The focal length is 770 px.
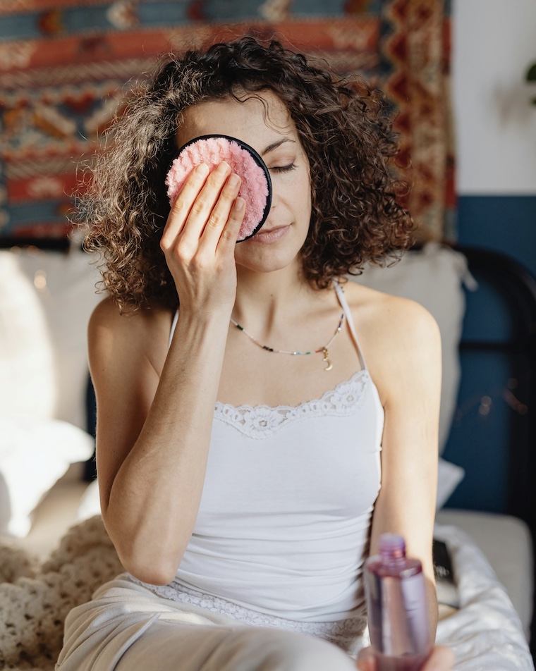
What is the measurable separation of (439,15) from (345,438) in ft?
4.57

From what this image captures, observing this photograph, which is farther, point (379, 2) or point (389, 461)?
point (379, 2)

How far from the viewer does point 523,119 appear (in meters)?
2.18

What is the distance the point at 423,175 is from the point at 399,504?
3.94ft

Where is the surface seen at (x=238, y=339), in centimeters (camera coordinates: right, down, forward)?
(-5, 1, 140)

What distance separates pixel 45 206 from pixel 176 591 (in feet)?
5.45

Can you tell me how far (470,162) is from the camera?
225 cm

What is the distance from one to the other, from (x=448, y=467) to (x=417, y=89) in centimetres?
107

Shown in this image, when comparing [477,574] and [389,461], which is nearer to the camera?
[389,461]

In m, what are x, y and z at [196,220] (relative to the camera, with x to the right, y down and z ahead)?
(-0.10, -0.17, 1.10)

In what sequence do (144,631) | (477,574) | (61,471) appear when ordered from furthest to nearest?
(61,471)
(477,574)
(144,631)

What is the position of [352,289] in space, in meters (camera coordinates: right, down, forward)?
(0.16, -0.09, 1.50)

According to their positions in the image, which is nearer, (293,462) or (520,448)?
(293,462)

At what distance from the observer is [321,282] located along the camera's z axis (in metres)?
1.46

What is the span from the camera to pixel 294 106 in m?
1.30

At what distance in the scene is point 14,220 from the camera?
2.60 m

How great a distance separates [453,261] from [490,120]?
0.43 meters

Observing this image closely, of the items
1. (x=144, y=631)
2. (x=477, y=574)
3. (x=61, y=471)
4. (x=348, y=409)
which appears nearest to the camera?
(x=144, y=631)

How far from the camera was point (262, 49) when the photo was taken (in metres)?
1.33

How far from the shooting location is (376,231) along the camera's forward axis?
152 cm

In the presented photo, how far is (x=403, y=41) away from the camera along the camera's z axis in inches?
86.7

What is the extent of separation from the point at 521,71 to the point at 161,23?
109cm

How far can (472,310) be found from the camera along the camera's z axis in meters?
2.32
